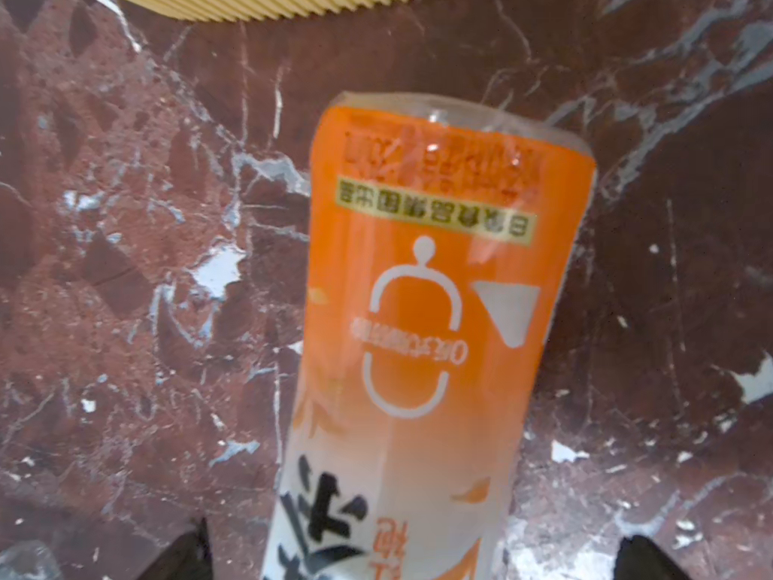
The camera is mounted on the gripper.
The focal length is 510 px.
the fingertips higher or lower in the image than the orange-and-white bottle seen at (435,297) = Lower.
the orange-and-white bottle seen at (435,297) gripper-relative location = Right 0.7 centimeters, up 4.3 centimeters, forward 1.6 centimeters.
